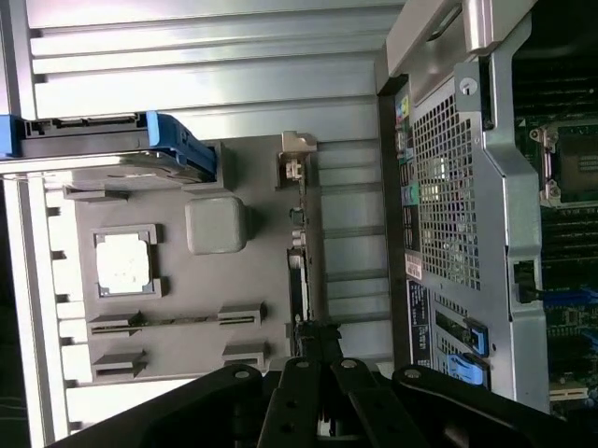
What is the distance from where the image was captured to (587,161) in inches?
12.42

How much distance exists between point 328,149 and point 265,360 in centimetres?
19.5

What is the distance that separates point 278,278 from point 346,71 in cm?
19.5

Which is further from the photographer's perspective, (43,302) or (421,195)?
(43,302)

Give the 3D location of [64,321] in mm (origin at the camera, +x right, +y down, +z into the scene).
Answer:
(-216, 86, 336)

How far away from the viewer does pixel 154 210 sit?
323 millimetres

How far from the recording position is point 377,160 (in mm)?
332

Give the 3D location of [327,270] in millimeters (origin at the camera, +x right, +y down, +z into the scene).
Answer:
(27, 38, 336)

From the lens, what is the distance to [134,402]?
0.337 m

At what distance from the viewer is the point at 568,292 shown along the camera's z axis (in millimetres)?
319

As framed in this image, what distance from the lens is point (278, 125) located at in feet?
1.081

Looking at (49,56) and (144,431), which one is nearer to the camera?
(144,431)

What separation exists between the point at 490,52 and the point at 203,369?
0.316m

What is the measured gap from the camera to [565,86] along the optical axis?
314 mm

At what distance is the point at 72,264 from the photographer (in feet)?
1.095

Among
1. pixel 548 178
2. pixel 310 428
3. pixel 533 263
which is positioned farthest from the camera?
pixel 548 178

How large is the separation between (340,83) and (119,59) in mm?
200

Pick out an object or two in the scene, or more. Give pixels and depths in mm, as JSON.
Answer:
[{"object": "tray", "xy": [253, 271], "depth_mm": 328}, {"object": "case", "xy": [448, 187], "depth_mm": 228}, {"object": "chip", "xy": [123, 261], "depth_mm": 309}, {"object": "gpu", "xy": [299, 253], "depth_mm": 257}]
